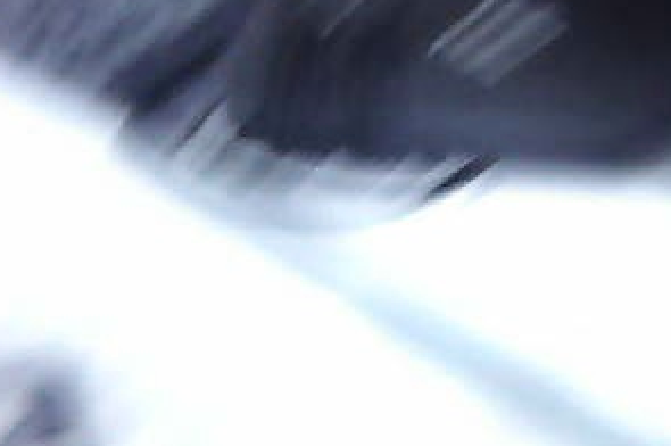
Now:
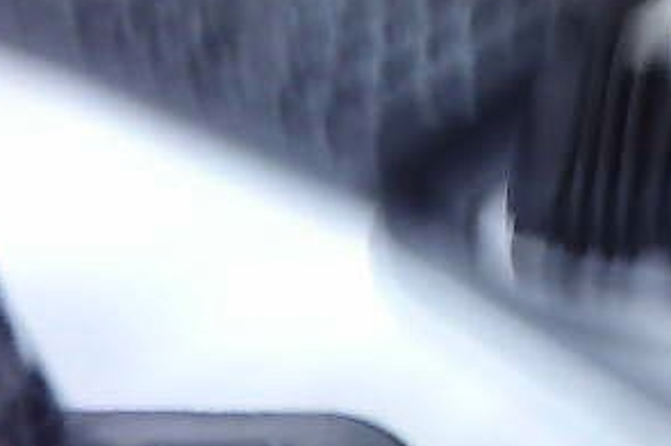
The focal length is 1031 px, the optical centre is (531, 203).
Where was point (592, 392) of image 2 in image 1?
[281, 253]
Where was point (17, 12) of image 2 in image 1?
out of view
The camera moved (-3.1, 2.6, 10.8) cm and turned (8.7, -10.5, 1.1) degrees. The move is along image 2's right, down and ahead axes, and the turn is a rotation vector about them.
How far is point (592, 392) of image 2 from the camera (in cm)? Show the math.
Same point in image 1: (281, 253)
Lens distortion: small
With the camera's turn undone = (281, 253) rotated by (-8.7, 10.5, -1.1) degrees = (475, 412)
Parallax in x = 475 - 592 = -117 px
Pixels from centre = 475 - 531 = -56 px
Depth = (focal length · move right - pixels from centre · move ahead) / parallax = (1031 · (-3.1) - (-56) · 10.8) / (-117) = (-3196.1 - (-604.8)) / (-117) = -2591.3 / (-117) = 22.1 cm
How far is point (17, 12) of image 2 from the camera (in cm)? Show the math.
Same point in image 1: out of view, so can't triangulate
Depth by eye ≈ 38.1 cm
